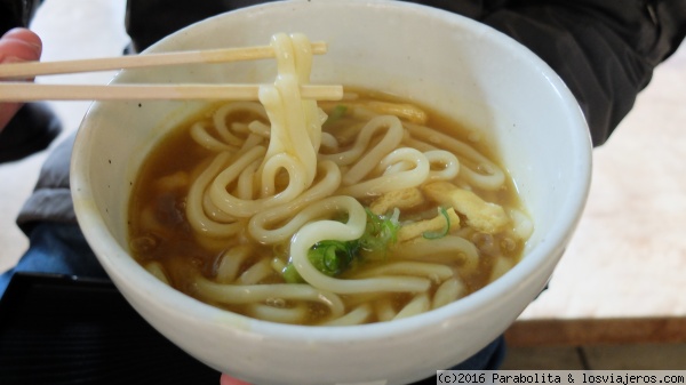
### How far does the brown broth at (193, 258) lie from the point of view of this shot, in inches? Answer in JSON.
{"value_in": 12.4}

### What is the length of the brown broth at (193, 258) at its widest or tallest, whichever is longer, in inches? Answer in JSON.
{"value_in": 5.2}

